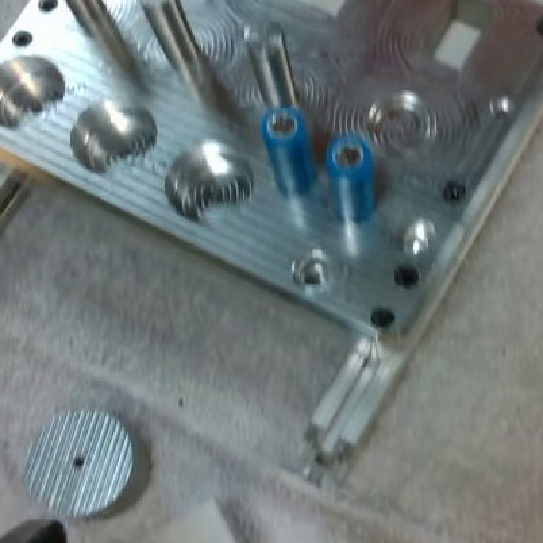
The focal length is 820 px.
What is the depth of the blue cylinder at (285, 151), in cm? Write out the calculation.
Physical size: about 1.7 cm
Opposite edges: (269, 155), (310, 146)
Size in pixels = sqrt((310 - 269)^2 + (155 - 146)^2) = 42 px
Distance = focal length * physical size / size in pixels = 820 * 1.7 / 42 = 33.2 cm
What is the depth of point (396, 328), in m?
0.354
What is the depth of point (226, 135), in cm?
38.2
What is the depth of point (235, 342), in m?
0.416
